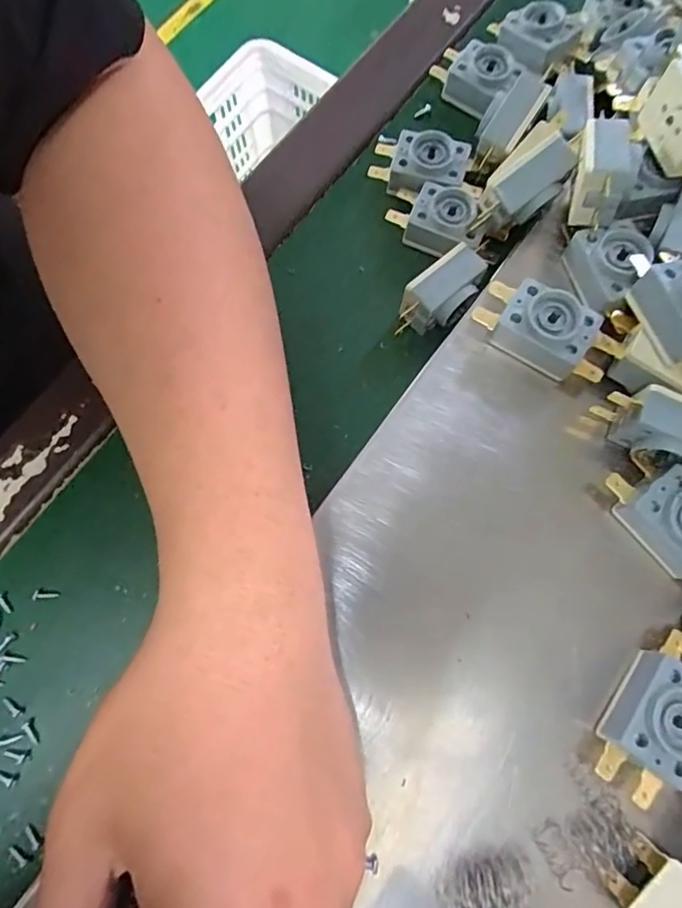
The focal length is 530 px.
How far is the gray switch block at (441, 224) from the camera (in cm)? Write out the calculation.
Opposite edges: (385, 216), (477, 215)
Actual size ≈ 4.5 cm
Size in the image = √((477 - 385)² + (216 - 215)²) = 92 px
Distance from the camera = focal length · actual size / size in the image = 530 · 4.5 / 92 = 25.9 cm
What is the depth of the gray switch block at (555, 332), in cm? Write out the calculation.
Opposite edges: (489, 283), (617, 356)
Actual size ≈ 6.1 cm
Size in the image = √((617 - 489)² + (356 - 283)²) = 147 px
Distance from the camera = focal length · actual size / size in the image = 530 · 6.1 / 147 = 22.0 cm
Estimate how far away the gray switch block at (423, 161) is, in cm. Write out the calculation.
Opposite edges: (375, 152), (471, 147)
Actual size ≈ 4.9 cm
Size in the image = √((471 - 375)² + (152 - 147)²) = 96 px
Distance from the camera = focal length · actual size / size in the image = 530 · 4.9 / 96 = 27.1 cm
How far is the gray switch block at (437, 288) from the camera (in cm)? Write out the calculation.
Opposite edges: (475, 251), (402, 327)
Actual size ≈ 5.0 cm
Size in the image = √((475 - 402)² + (327 - 251)²) = 105 px
Distance from the camera = focal length · actual size / size in the image = 530 · 5.0 / 105 = 25.2 cm
